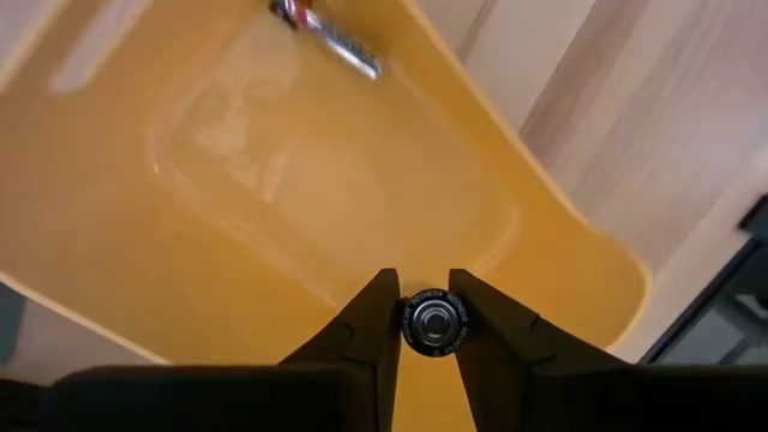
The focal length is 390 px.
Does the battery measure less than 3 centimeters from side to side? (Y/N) Y
